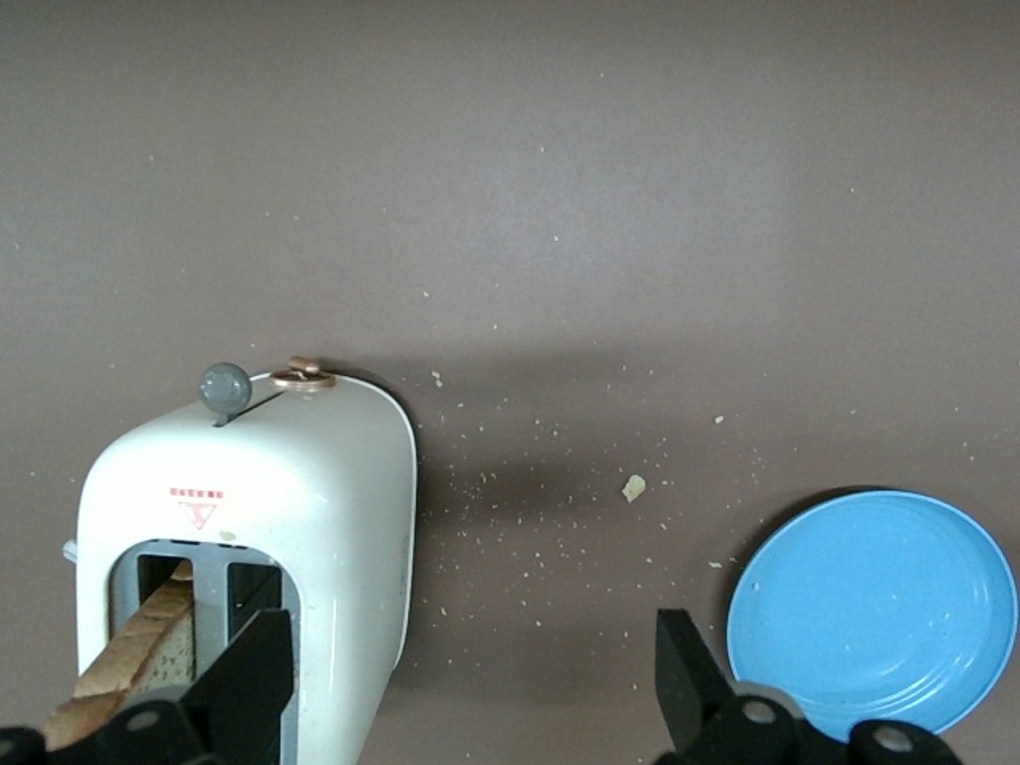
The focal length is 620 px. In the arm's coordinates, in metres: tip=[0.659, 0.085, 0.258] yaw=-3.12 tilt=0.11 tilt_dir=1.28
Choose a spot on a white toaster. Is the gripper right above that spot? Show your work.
White toaster: pixel (254, 528)
Going straight down, the gripper lands at: (513, 404)
Error right in the picture ≈ -0.109 m
Error up in the picture ≈ -0.019 m
Picture right, in the arm's axes = (cos(yaw), sin(yaw)) = (cos(-3.12), sin(-3.12)) = (-1.000, -0.022)
Picture up, in the arm's axes = (-sin(yaw), cos(yaw)) = (0.022, -1.000)
Move = error right × picture right + error up × picture up = -0.109 × (-1.000, -0.022) + (-0.019) × (0.022, -1.000) = (0.109, 0.021) m
Target = tip + move = (0.659, 0.085) + (0.109, 0.021) = (0.768, 0.106) m
Distance to move = √(0.109² + 0.021²) = 0.111 m
Lined up (within 0.02 m)? 0.111 ≥ 0.02, so no
